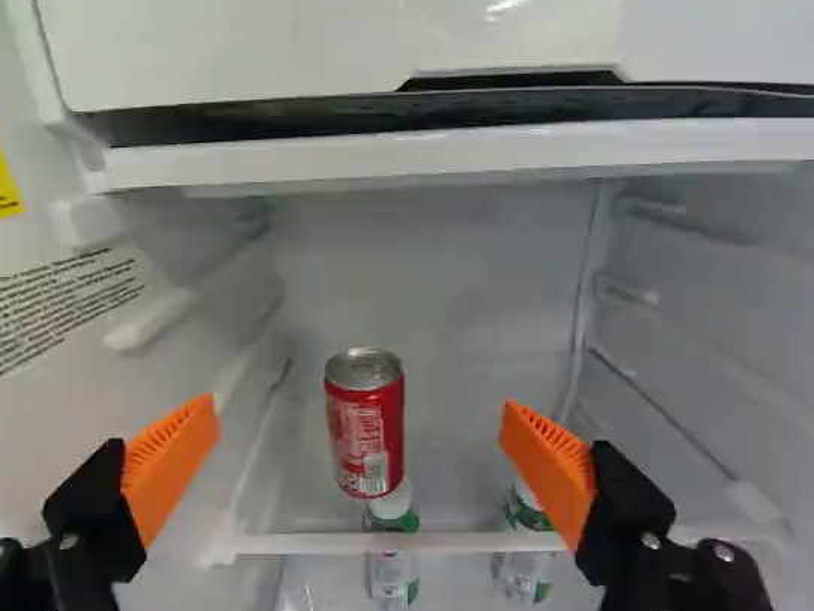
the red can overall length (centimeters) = 11.2
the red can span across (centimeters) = 5.2
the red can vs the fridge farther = red can
